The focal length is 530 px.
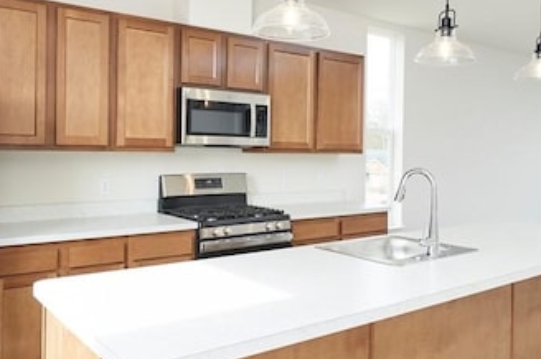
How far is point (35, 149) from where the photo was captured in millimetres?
3168

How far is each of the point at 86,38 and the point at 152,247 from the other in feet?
4.44

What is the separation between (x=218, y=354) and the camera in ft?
4.26

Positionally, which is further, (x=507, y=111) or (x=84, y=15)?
(x=507, y=111)

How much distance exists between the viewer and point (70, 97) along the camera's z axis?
126 inches

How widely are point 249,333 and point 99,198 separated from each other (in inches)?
102

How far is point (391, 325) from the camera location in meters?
2.04

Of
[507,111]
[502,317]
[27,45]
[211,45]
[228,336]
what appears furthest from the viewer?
[507,111]

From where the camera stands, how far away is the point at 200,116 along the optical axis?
3694 mm

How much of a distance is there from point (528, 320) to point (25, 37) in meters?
3.15

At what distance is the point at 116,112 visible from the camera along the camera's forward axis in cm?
339

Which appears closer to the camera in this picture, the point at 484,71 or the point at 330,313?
the point at 330,313

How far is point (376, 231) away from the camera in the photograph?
4504mm

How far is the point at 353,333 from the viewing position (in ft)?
6.31

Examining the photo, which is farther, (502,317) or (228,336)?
(502,317)

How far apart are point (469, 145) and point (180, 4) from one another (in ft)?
13.3

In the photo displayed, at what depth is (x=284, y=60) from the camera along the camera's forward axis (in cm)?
416

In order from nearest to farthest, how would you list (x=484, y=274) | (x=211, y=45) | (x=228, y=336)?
(x=228, y=336), (x=484, y=274), (x=211, y=45)

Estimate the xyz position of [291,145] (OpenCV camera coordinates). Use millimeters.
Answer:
(171, -280, 4265)

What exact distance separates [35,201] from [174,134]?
3.23 feet

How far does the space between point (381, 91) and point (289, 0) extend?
3679mm

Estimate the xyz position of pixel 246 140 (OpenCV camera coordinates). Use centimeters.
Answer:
(-18, -29, 393)

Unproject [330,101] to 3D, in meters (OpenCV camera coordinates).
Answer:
(0.52, -0.68, 4.47)
